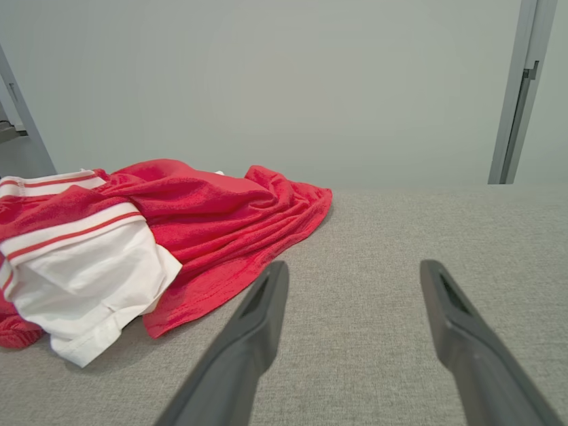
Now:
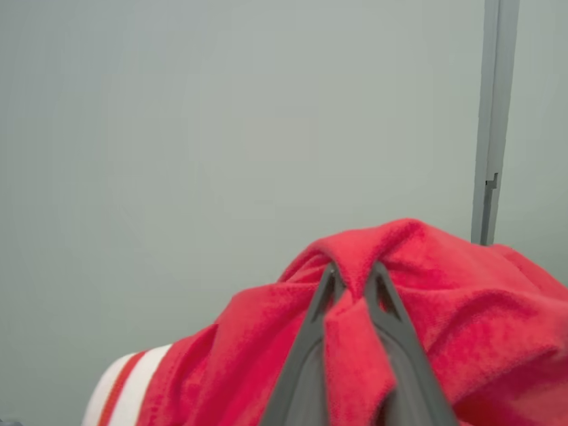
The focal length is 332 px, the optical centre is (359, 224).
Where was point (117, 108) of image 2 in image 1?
out of view
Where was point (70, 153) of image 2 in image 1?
out of view
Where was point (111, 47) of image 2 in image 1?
out of view
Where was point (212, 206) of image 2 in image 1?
[281, 28]
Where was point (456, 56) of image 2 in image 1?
out of view
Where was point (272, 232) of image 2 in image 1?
[326, 70]
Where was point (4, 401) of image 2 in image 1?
[109, 159]
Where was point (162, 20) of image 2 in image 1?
out of view
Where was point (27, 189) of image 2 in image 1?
out of view
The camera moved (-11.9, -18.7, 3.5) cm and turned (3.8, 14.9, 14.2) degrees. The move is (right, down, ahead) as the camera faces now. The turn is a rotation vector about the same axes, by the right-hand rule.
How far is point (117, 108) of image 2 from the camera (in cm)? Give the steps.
In image 1: out of view, so can't triangulate
Depth ≈ 33.4 cm
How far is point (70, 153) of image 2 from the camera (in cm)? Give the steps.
In image 1: out of view, so can't triangulate
Depth ≈ 33.3 cm
